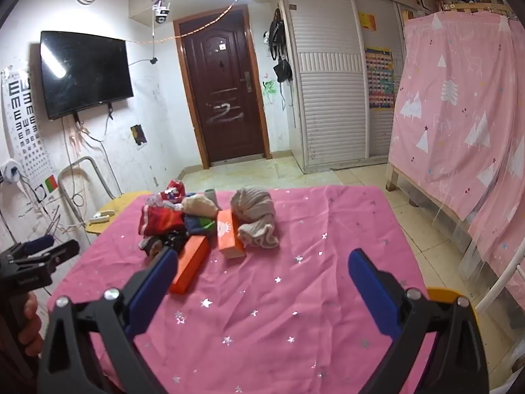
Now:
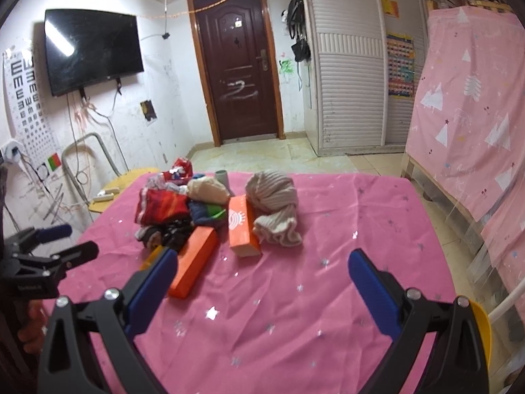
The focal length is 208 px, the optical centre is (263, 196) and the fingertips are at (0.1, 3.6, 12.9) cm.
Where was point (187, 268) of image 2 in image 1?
[184, 268]
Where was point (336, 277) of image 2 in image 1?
[308, 270]
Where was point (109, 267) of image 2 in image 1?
[115, 274]
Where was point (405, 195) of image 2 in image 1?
[373, 201]
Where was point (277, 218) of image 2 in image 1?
[257, 225]
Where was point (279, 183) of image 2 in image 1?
[257, 196]
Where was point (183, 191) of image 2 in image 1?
[178, 208]
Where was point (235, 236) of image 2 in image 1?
[223, 242]
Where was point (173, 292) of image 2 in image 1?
[173, 288]
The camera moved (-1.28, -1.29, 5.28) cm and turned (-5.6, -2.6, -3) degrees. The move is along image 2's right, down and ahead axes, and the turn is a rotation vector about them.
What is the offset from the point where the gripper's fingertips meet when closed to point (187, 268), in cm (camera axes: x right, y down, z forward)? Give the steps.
Match in image 1: (184, 268)
Lens distortion: significant, but it mostly cancels in the depth
Corrected for the turn = (184, 268) rotated by (5.6, 2.6, 3) degrees = (194, 241)
Parallax in y = 241 − 268 = -27 px
Pixels from centre = 241 − 196 = 45 px
Depth = (focal length × move down − pixels from centre × move ahead) ÷ parallax = (208 × (-1.29) − 45 × 5.28) ÷ (-27) = (-268.32 − 237.6) ÷ (-27) = -505.92 ÷ (-27) = 18.7 cm
Right of the camera ≈ -7.6 cm
Down from the camera ≈ 7.1 cm
From the fingertips = (right, down, depth) − fingertips = (-7.6, 7.1, 18.7) − (0.1, 3.6, 12.9) = (-7.7, 3.5, 5.8) cm
Would the fingertips close on that exact spot? no
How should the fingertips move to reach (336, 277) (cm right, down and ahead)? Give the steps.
Match in image 1: (308, 270)
Lens distortion: too large to triangulate
Estimated depth ≈ 19.2 cm
Right of the camera ≈ 7.4 cm
Down from the camera ≈ 8.2 cm
From the fingertips = (right, down, depth) − fingertips = (7.4, 8.2, 19.2) − (0.1, 3.6, 12.9) = (7.3, 4.6, 6.3) cm
Would the fingertips close on that exact spot? no
